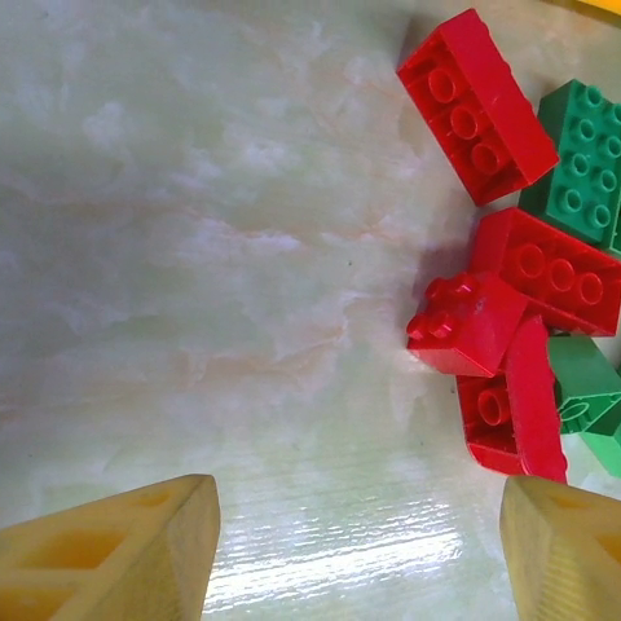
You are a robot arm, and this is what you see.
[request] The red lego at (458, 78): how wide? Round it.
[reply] Approximately 4cm.
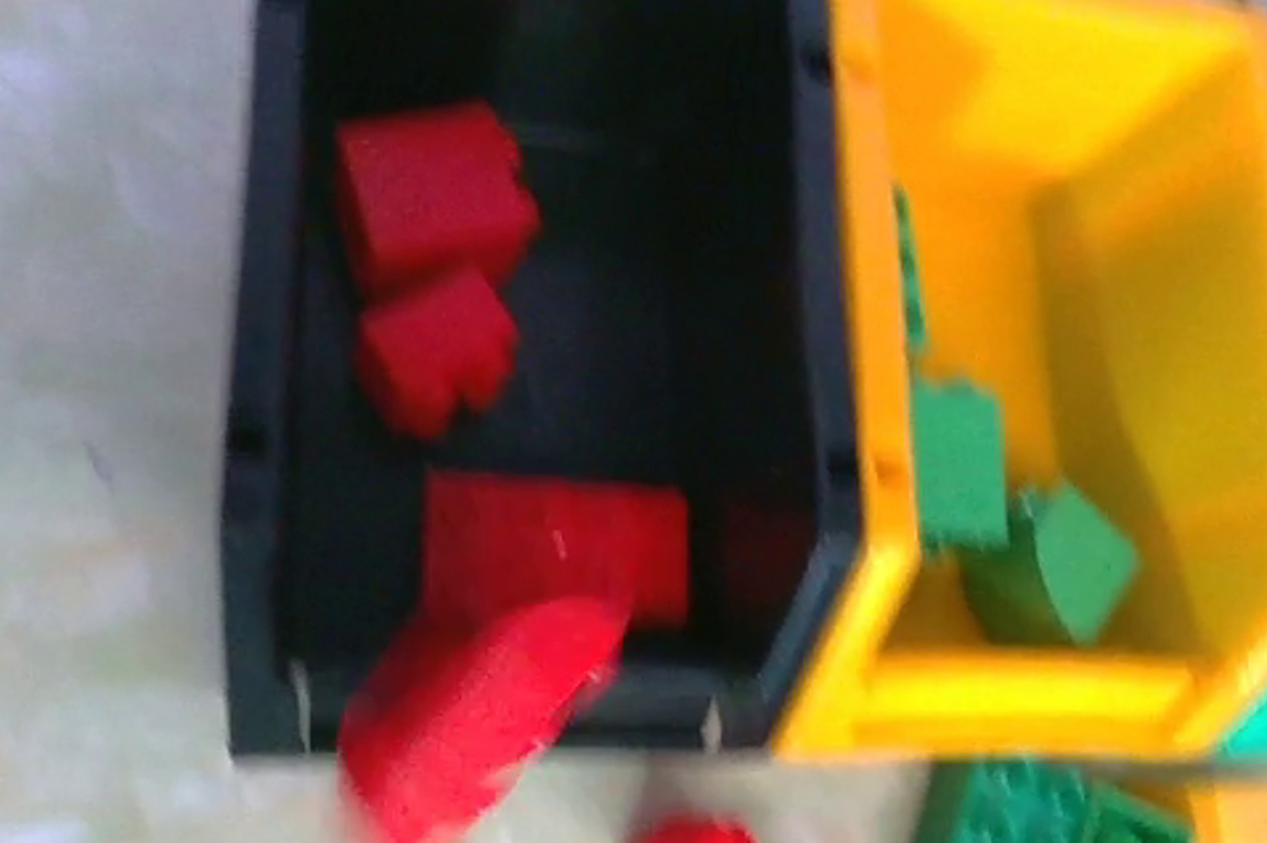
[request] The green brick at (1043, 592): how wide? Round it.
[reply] Approximately 4cm.
